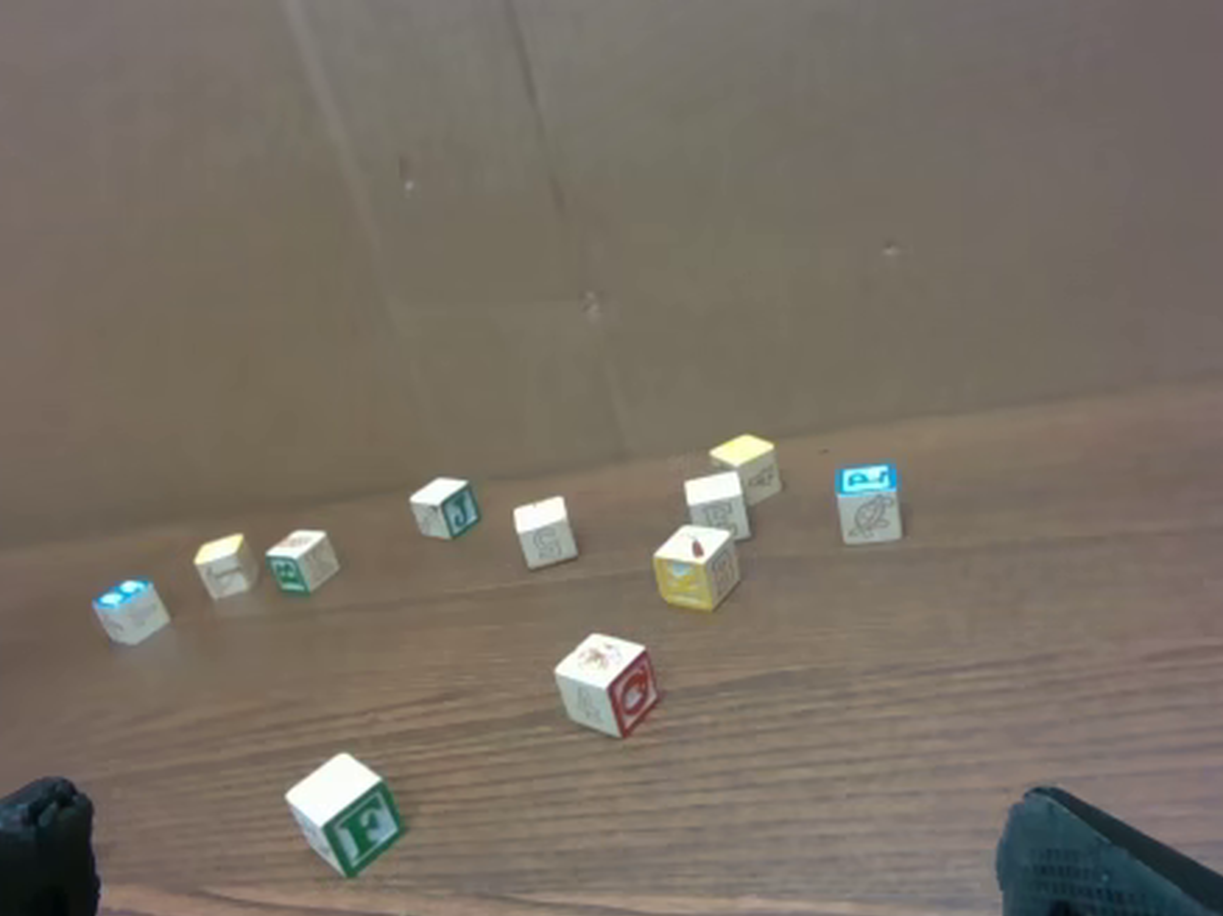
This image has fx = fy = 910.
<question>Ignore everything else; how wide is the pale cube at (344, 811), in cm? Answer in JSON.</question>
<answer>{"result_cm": 3.5}</answer>
